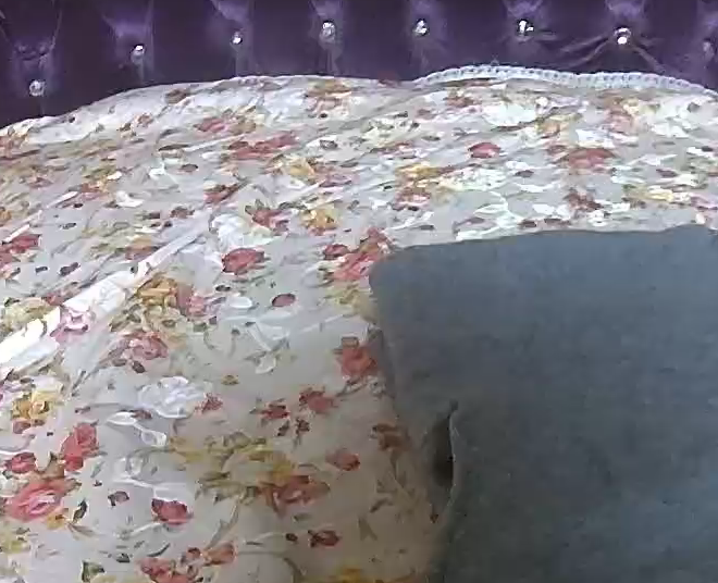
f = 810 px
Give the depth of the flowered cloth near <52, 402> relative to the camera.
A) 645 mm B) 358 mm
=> B
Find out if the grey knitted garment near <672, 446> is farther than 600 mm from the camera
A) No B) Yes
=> A
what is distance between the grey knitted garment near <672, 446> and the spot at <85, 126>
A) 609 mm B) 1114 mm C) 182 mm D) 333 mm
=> A
